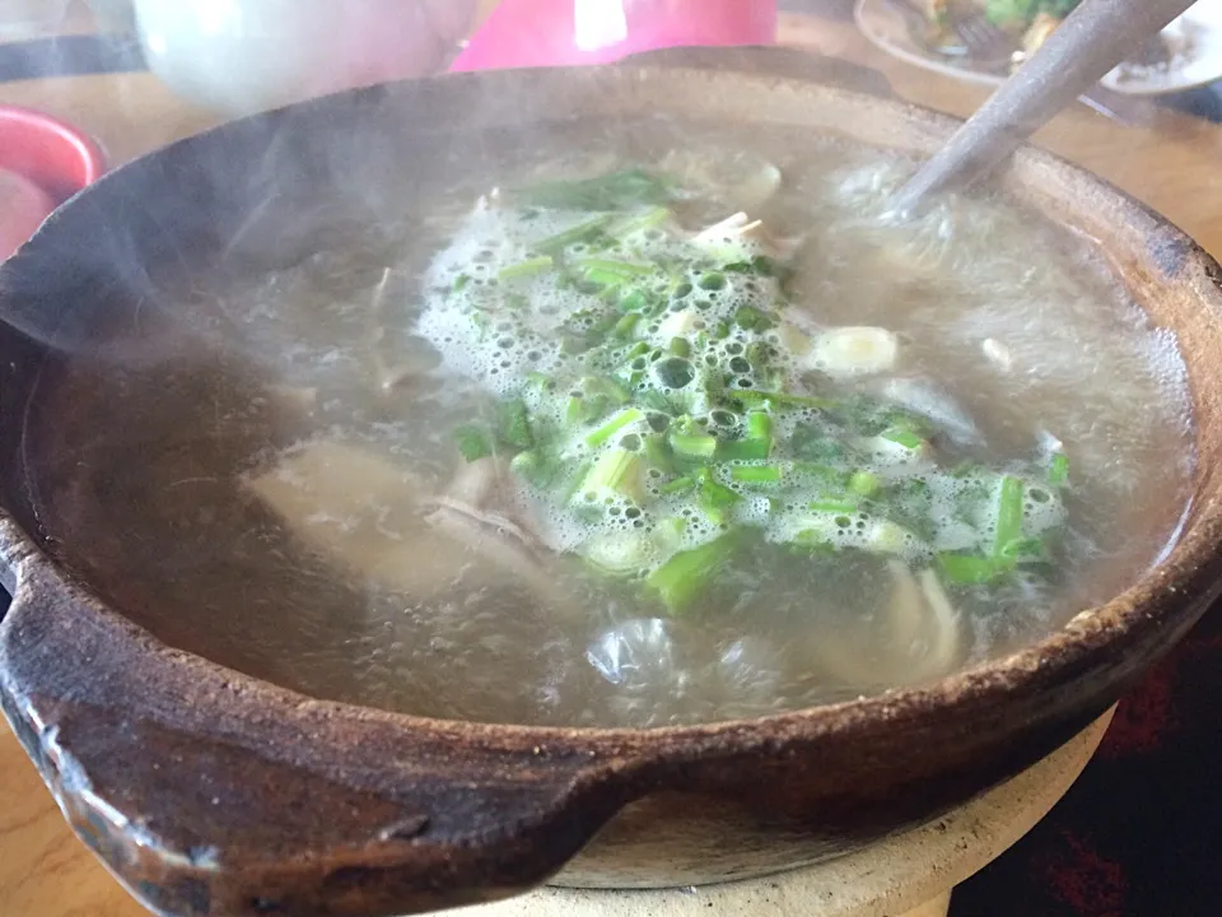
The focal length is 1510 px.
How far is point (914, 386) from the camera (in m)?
0.322
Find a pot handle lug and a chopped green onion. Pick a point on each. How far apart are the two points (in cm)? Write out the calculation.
Pot handle lug: pixel (770, 66), depth ≈ 41.1 cm
Chopped green onion: pixel (689, 573), depth ≈ 28.3 cm
Offset in the image plane ≈ 13.1 cm
Depth offset = 41.1 − 28.3 = 12.8 cm
Straight-line distance = √(offset in the image plane² + depth offset²) = √(13.1² + 12.8²) = 18.3 cm
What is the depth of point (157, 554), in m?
0.279
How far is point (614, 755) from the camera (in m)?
0.217
